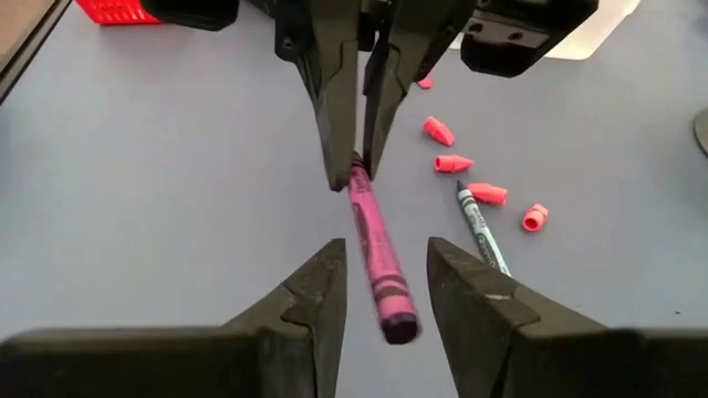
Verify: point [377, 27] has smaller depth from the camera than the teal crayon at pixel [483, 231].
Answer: Yes
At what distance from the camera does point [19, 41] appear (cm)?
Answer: 30.8 cm
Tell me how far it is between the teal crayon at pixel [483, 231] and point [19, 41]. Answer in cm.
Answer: 40.7 cm
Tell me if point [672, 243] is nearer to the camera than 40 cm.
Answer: Yes
